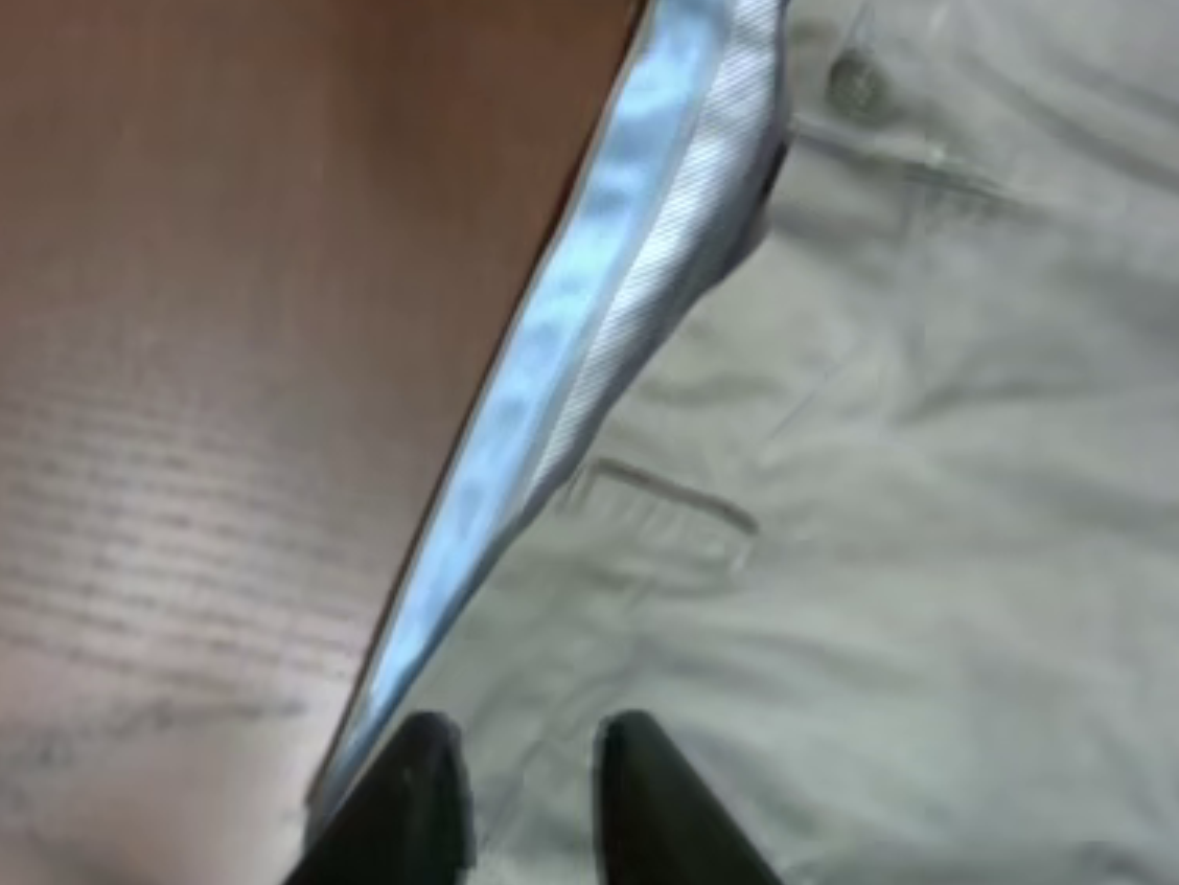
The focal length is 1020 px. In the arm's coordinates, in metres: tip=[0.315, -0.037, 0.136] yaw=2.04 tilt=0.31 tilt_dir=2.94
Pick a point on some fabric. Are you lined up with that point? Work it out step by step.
Fabric: pixel (1030, 541)
Spot straight below the gripper: (404, 414)
Offset right in the image: about 0.168 m
Offset up in the image: about -0.042 m
Image right, in the arm's axes = (cos(yaw), sin(yaw)) = (cos(2.04), sin(2.04)) = (-0.452, 0.892)
Image up, in the arm's axes = (-sin(yaw), cos(yaw)) = (-0.892, -0.452)
Move = offset right * image right + offset up * image up = 0.168 * (-0.452, 0.892) + (-0.042) * (-0.892, -0.452) = (-0.038, 0.169) m
Goal = tip + move = (0.315, -0.037) + (-0.038, 0.169) = (0.277, 0.132) m
Length of the move = sqrt((-0.038)^2 + 0.169^2) = 0.173 m
Lined up (within 0.02 m)? 0.173 >= 0.02, so no
